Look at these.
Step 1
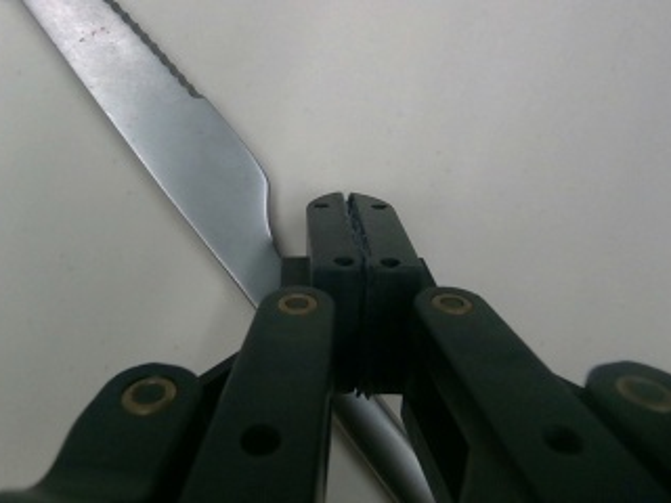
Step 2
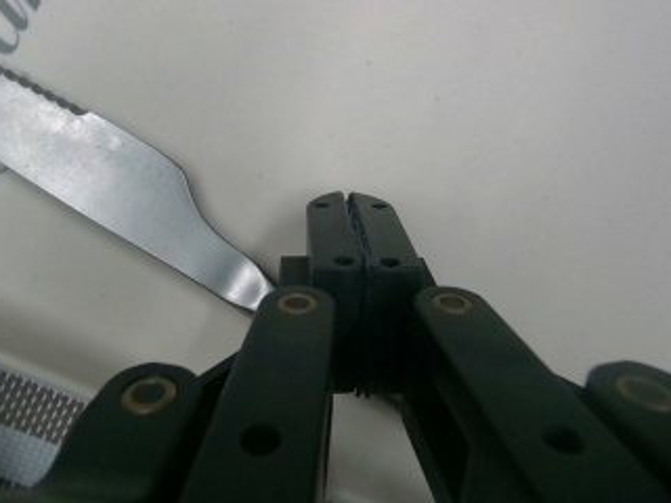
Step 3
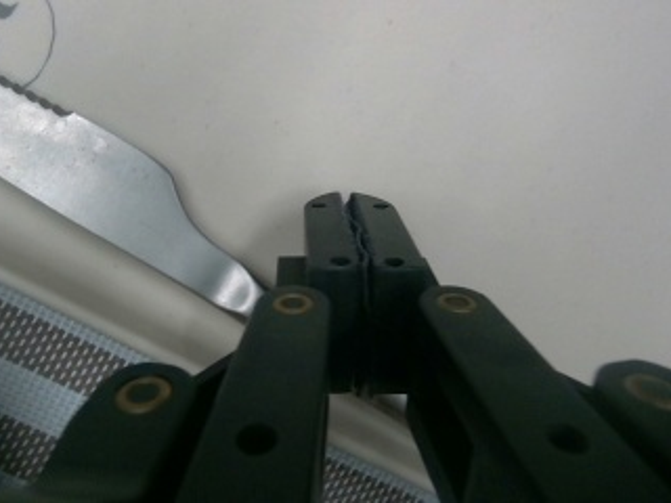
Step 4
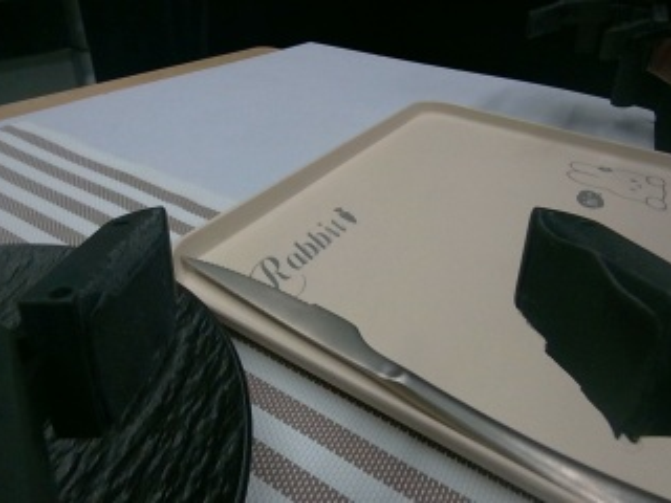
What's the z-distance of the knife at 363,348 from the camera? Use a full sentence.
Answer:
The distance from the camera to the knife at 363,348 is 20.3 cm.
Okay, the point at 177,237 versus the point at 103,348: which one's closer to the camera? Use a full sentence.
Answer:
Comparing the point at 177,237 and the point at 103,348, the smaller distance from the camera belongs to the point at 103,348.
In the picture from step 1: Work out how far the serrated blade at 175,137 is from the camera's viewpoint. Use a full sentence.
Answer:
In camera coordinates, the serrated blade at 175,137 has a depth of 10.6 cm.
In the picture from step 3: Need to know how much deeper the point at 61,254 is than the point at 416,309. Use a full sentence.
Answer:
From the viewpoint, the point at 61,254 is farther than the point at 416,309 by approximately 2.1 cm.
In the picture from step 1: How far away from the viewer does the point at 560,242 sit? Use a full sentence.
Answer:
The point at 560,242 has a depth from the camera of 12.2 cm.
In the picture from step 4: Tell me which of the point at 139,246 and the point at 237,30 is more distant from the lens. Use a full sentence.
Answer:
Of the point at 139,246 and the point at 237,30, the more distant from the viewpoint is the point at 237,30.
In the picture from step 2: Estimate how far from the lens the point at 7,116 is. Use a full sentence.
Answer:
By my estimate, the point at 7,116 is 9.9 cm from the camera.
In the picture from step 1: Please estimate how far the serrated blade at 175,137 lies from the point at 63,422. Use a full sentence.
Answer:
A string stretched from the serrated blade at 175,137 to the point at 63,422 would measure 7.1 cm.
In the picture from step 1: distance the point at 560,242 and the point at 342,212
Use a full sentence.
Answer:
The real-world distance between the point at 560,242 and the point at 342,212 is approximately 6.3 cm.
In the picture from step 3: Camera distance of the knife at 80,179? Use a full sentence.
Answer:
The knife at 80,179 appears at a camera distance of 10.0 cm.
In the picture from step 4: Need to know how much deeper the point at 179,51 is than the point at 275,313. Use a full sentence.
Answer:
Relative to the point at 275,313, the point at 179,51 is further back by 117.7 cm.
